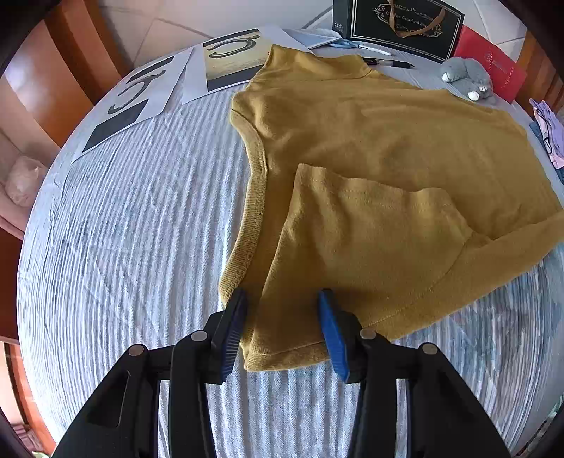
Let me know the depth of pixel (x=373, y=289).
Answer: 11.7 cm, roughly.
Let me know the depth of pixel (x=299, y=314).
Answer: 11.5 cm, roughly.
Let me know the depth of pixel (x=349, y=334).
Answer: 7.9 cm, roughly.
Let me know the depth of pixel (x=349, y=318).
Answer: 8.9 cm, roughly.
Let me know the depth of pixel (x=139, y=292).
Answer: 13.9 cm, roughly.
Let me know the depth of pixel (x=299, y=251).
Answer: 12.6 cm, roughly.
